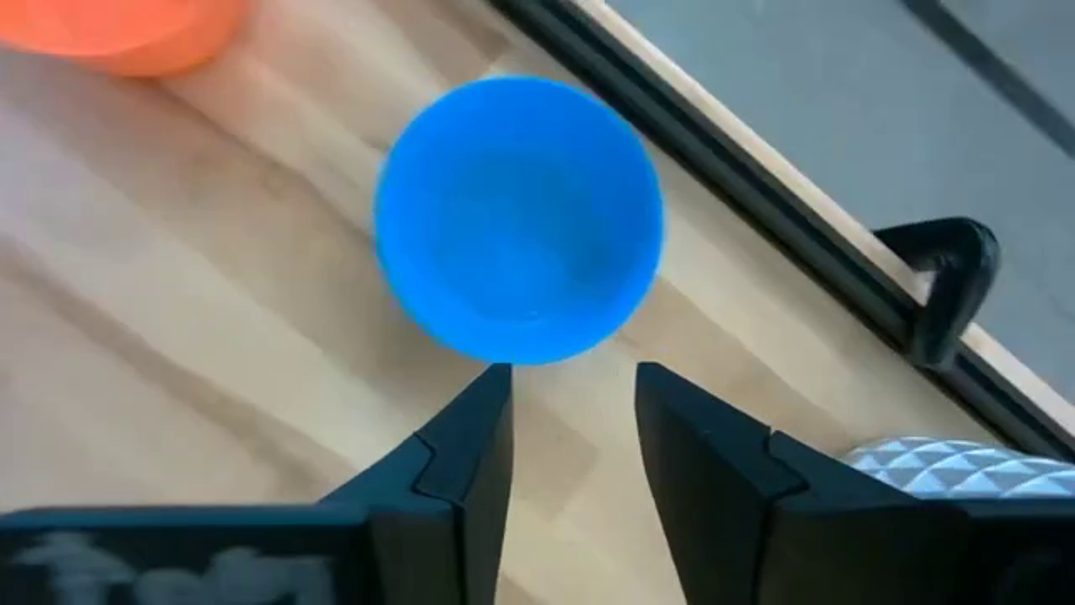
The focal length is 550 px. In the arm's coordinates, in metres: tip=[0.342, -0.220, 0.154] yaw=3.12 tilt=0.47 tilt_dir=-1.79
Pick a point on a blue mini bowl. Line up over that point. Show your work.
Blue mini bowl: pixel (521, 227)
Spot straight below the gripper: (533, 372)
Gap right in the image ≈ -0.002 m
Gap up in the image ≈ 0.069 m
Image right, in the arm's axes = (cos(yaw), sin(yaw)) = (cos(3.12), sin(3.12)) = (-1.000, 0.022)
Image up, in the arm's axes = (-sin(yaw), cos(yaw)) = (-0.022, -1.000)
Move = gap right × image right + gap up × image up = -0.002 × (-1.000, 0.022) + 0.069 × (-0.022, -1.000) = (0.000, -0.069) m
Goal = tip + move = (0.342, -0.220) + (0.000, -0.069) = (0.342, -0.289) m
Distance to move = √(0.000² + (-0.069)²) = 0.069 m
Lined up already (within 0.02 m)? 0.069 ≥ 0.02, so no
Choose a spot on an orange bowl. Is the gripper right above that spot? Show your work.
Orange bowl: pixel (84, 34)
Spot straight below the gripper: (533, 372)
Gap right in the image ≈ -0.203 m
Gap up in the image ≈ 0.151 m
Image right, in the arm's axes = (cos(yaw), sin(yaw)) = (cos(3.12), sin(3.12)) = (-1.000, 0.022)
Image up, in the arm's axes = (-sin(yaw), cos(yaw)) = (-0.022, -1.000)
Move = gap right × image right + gap up × image up = -0.203 × (-1.000, 0.022) + 0.151 × (-0.022, -1.000) = (0.200, -0.155) m
Goal = tip + move = (0.342, -0.220) + (0.200, -0.155) = (0.542, -0.375) m
Distance to move = √(0.200² + (-0.155)²) = 0.253 m
Lined up (within 0.02 m)? 0.253 ≥ 0.02, so no
